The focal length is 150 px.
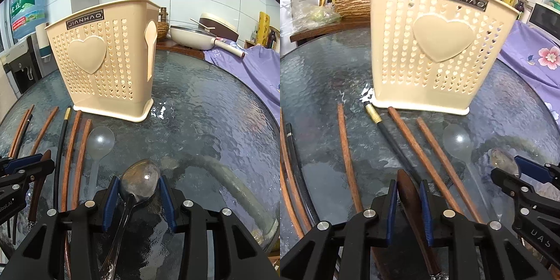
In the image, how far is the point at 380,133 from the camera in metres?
0.162

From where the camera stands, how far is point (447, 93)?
17.8 centimetres

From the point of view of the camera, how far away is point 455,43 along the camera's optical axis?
12.2cm

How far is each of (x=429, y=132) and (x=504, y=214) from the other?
12.3cm

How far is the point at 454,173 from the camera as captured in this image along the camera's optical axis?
0.143 metres

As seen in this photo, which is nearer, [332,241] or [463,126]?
[332,241]

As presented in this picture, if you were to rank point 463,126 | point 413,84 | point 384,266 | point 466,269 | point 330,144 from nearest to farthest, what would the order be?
1. point 466,269
2. point 384,266
3. point 330,144
4. point 413,84
5. point 463,126

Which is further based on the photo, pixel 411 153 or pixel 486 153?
pixel 486 153

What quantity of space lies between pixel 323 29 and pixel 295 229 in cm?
76.6

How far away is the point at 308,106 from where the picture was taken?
16.6 centimetres

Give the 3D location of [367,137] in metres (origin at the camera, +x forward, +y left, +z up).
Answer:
(0.156, 0.056, 0.003)

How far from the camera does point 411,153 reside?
15.5cm

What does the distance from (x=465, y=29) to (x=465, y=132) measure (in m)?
0.119

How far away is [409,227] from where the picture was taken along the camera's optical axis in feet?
0.366

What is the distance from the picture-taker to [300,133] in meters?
0.140

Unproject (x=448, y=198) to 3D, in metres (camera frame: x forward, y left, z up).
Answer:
(0.128, -0.026, -0.051)

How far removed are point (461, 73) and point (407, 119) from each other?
8.3 centimetres

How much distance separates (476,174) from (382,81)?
0.144 metres

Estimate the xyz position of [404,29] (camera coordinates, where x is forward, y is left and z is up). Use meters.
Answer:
(0.109, 0.011, 0.097)

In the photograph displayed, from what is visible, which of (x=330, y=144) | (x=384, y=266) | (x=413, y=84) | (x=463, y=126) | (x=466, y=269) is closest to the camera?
(x=466, y=269)

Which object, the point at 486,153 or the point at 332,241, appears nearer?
the point at 332,241

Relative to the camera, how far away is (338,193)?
0.115 meters

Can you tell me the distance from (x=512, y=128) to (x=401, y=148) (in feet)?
0.613
